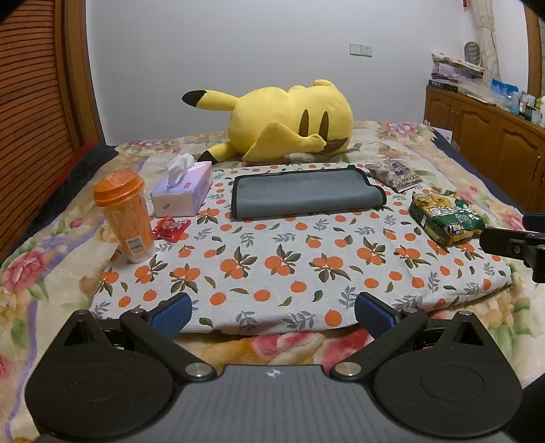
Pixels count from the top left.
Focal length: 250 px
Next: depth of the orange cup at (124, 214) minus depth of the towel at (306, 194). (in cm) approximately -18.4 cm
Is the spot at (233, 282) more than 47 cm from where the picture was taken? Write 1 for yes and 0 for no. 0
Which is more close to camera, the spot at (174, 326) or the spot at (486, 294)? the spot at (174, 326)
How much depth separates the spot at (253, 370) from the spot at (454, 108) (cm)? approximately 119.1 cm
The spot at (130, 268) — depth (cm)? approximately 35.6 cm
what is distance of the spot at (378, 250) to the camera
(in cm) approximately 37.3 cm
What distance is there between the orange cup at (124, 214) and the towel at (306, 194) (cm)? approximately 33.4 cm
